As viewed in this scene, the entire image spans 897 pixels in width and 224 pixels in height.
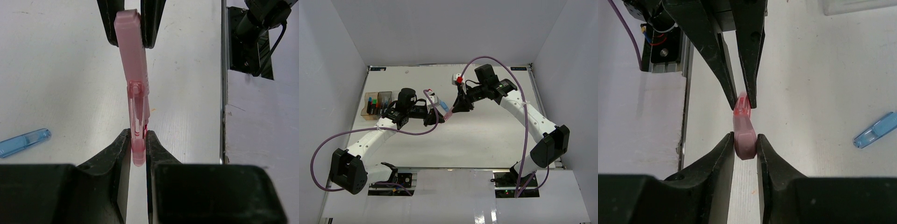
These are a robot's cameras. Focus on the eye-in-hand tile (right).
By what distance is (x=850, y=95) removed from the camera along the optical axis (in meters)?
0.381

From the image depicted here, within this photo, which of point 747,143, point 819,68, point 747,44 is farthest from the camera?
point 819,68

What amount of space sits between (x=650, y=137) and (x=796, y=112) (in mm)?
305

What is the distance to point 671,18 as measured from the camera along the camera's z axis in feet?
1.521

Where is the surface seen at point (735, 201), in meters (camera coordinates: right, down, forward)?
(-0.021, 0.162, 0.384)

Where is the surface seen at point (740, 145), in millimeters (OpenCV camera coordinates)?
(-4, 20, 131)

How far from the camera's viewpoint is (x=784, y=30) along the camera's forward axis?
442 millimetres

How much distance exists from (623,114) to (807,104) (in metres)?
0.401

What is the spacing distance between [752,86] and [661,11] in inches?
13.95

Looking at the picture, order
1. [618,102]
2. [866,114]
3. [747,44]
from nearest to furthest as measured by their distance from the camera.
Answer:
[747,44], [866,114], [618,102]

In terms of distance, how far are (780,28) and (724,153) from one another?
396 mm

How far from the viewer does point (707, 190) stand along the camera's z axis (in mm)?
77

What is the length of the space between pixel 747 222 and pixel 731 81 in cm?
28.7

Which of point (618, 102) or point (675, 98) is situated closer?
point (675, 98)

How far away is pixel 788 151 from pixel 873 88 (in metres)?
0.191

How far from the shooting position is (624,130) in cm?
47.4

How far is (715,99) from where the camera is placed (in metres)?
0.440

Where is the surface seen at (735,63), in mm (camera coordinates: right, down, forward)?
(-25, -102, 449)

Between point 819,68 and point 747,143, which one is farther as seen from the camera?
point 819,68

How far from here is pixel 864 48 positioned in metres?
0.396

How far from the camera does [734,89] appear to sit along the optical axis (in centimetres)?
20.0

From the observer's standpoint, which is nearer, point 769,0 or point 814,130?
point 814,130

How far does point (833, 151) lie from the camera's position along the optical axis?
36.7 cm
